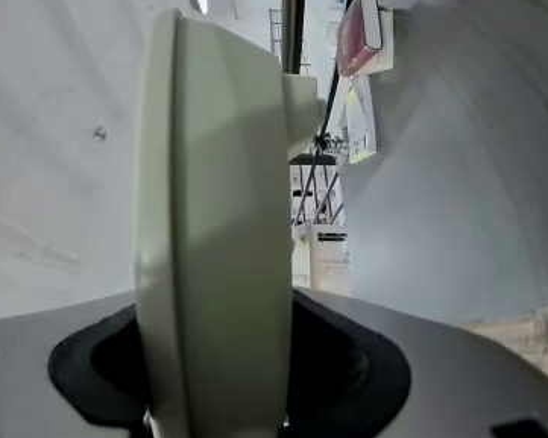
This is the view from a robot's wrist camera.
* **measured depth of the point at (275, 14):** 16.0 ft.
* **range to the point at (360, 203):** 2.7 ft.
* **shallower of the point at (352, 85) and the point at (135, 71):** The point at (352, 85).
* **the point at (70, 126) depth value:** 6.6 ft.
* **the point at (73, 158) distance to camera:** 7.0 ft.
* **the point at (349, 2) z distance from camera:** 1.9 ft.
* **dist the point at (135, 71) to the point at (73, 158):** 6.8 ft.
